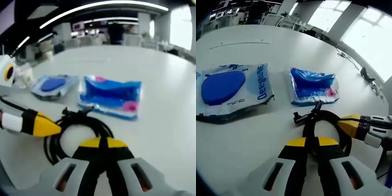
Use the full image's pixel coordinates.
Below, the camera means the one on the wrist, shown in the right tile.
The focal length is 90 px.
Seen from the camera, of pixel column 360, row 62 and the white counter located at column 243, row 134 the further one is pixel column 360, row 62.
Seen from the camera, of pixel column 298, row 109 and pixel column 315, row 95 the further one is pixel column 315, row 95.
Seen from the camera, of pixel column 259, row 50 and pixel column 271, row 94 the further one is pixel column 259, row 50.
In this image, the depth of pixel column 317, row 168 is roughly 97 mm.
